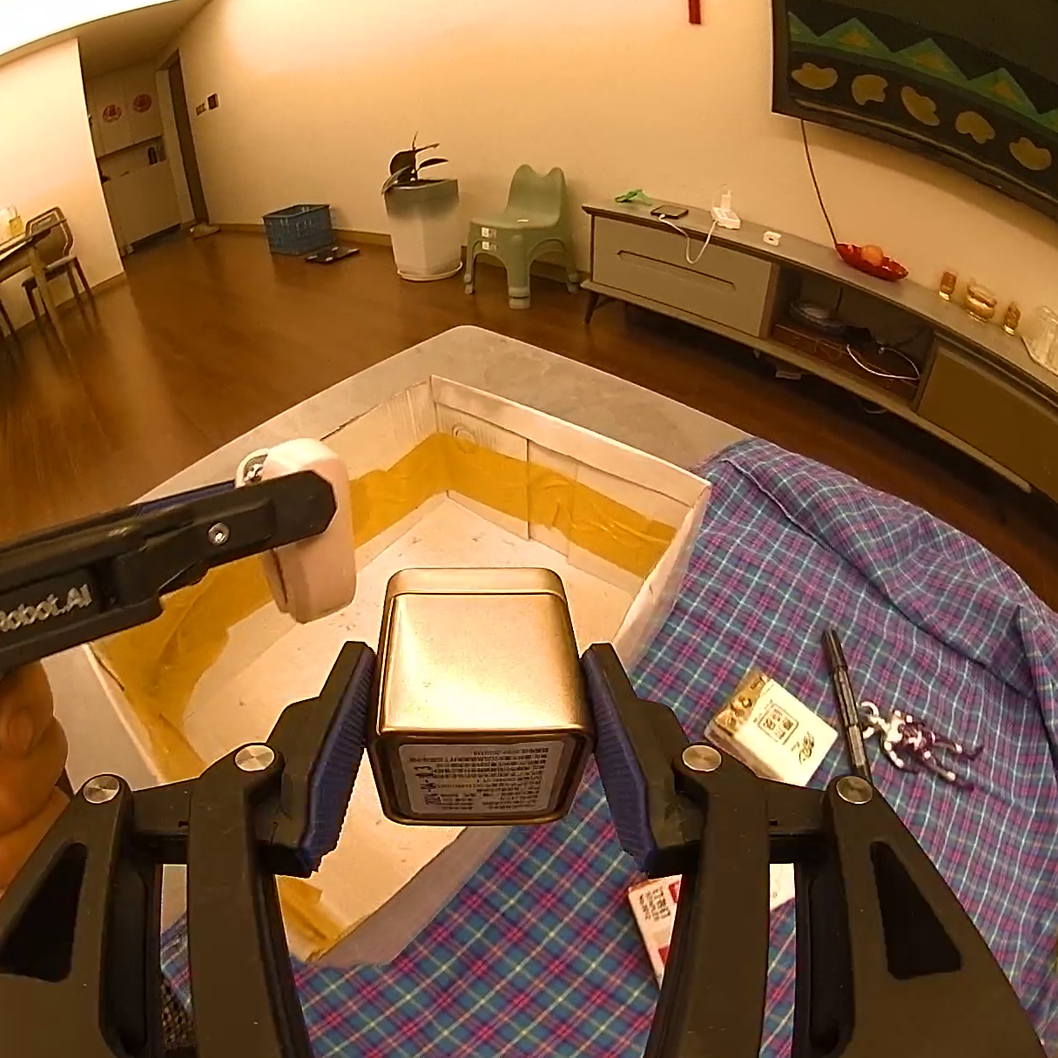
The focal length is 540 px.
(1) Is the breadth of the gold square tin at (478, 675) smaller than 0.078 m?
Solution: Yep
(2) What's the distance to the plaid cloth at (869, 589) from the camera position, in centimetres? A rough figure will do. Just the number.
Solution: 36
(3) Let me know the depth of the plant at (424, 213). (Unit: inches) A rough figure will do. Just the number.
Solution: 78
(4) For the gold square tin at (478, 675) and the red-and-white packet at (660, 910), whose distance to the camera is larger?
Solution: red-and-white packet
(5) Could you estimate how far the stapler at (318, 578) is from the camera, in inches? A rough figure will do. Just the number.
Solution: 6
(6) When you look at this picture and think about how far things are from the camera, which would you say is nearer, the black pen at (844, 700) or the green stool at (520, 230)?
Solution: black pen
